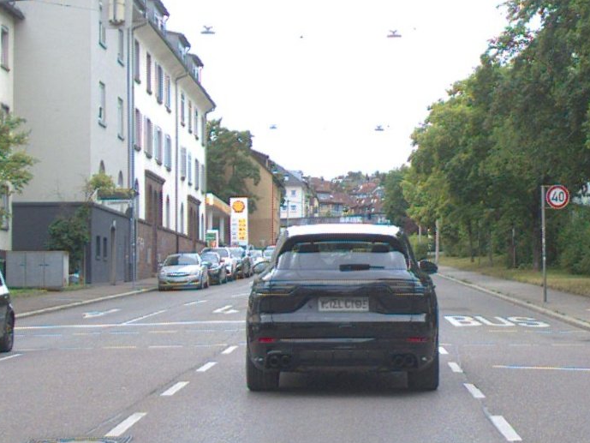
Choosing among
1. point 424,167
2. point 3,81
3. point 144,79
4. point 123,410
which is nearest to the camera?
point 123,410

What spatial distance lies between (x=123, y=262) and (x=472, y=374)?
46.0 m

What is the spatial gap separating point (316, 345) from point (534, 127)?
28.8 meters

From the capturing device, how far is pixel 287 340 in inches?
521

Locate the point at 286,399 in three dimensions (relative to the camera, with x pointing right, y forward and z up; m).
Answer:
(-0.08, 13.36, -1.63)

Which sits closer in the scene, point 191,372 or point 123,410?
point 123,410

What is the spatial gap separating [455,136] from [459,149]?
2.25ft

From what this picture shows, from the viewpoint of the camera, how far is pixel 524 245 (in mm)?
71515

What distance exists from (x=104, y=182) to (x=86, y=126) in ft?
10.6

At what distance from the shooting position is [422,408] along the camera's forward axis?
1261 cm

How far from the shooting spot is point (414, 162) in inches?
2845

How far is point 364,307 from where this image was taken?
13.2 meters

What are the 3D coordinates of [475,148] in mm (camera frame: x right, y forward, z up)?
(7753, 58822, 2982)

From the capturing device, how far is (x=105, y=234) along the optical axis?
56.9 meters

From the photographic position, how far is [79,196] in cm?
5468

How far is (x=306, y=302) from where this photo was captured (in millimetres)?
13159

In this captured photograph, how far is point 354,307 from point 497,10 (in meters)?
35.5

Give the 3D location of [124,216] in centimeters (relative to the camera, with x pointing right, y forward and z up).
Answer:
(-741, 6133, 22)

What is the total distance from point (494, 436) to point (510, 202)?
48.8m

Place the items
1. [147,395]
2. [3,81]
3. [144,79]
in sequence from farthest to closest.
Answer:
[144,79]
[3,81]
[147,395]

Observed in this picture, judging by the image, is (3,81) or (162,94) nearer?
(3,81)

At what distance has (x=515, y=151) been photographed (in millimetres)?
43435
